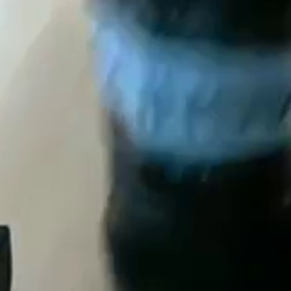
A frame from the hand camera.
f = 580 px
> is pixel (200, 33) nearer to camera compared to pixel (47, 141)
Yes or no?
Yes
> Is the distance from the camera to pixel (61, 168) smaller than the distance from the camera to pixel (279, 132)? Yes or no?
No
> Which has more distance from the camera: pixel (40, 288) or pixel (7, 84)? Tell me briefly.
That's pixel (7, 84).
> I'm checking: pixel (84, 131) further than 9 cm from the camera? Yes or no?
Yes
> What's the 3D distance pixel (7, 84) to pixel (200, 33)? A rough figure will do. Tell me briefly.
It's about 12 cm.
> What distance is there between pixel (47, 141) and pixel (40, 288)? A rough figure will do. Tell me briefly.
~5 cm
